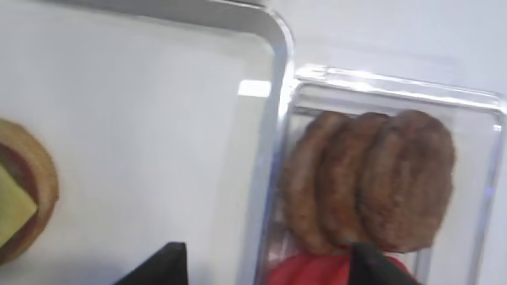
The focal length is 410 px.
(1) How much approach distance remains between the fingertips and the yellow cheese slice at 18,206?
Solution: Still 0.115 meters.
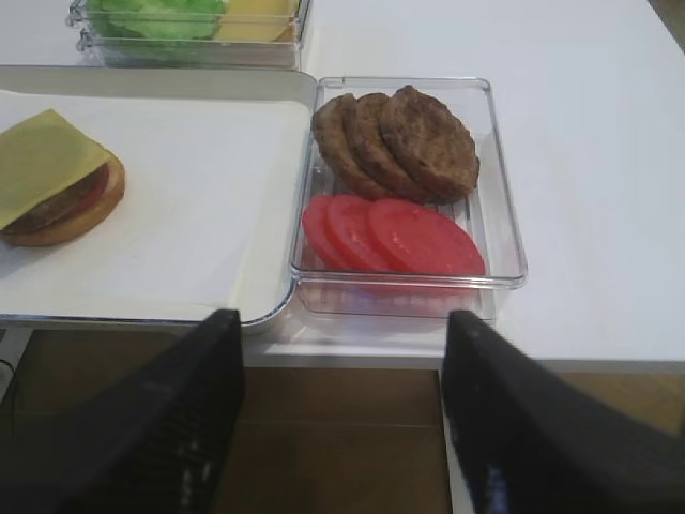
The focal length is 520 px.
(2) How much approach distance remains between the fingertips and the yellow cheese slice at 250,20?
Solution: Still 0.413 meters.
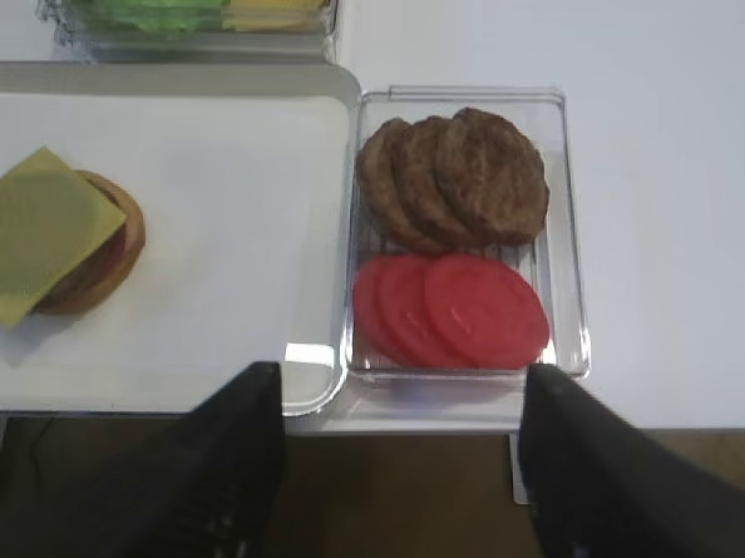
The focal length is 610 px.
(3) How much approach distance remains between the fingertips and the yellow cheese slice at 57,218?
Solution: Still 0.253 meters.
